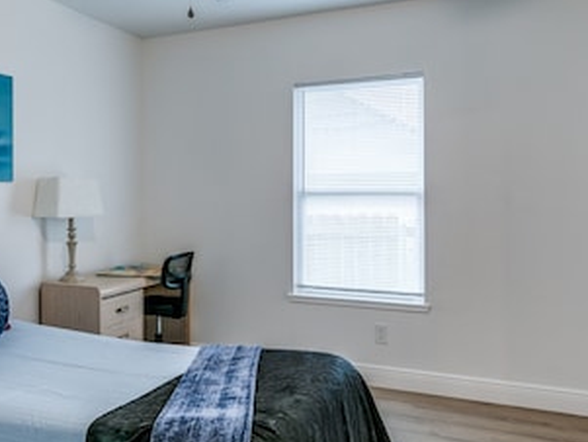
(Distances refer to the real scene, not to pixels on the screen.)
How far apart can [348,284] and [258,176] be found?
1.02 meters

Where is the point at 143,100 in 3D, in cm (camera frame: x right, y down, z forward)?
(-125, -100, 452)

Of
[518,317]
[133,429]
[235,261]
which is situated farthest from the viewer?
[235,261]

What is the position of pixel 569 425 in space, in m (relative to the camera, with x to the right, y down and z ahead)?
(1.54, 1.15, 3.38)

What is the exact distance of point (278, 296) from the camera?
417cm

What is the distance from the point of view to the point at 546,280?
355cm

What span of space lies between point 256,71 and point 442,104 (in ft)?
4.50

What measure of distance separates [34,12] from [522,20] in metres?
3.05

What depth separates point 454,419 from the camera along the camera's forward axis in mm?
3411

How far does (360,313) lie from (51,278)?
6.87 feet

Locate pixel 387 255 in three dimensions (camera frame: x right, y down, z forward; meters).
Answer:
(0.63, 0.23, 3.96)

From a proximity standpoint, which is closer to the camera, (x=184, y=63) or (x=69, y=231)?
(x=69, y=231)

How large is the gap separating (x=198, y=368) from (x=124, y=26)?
9.86ft

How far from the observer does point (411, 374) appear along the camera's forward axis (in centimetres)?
384

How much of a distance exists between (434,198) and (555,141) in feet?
2.54

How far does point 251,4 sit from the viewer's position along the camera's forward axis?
3748 mm

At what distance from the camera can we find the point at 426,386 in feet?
12.5

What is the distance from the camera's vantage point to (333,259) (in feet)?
13.5

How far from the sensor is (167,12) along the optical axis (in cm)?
385

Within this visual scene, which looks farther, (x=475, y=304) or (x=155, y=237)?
(x=155, y=237)

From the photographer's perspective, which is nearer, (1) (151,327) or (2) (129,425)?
(2) (129,425)

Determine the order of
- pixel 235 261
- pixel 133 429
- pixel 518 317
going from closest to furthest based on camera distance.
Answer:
pixel 133 429
pixel 518 317
pixel 235 261

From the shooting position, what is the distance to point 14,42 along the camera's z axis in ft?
10.8
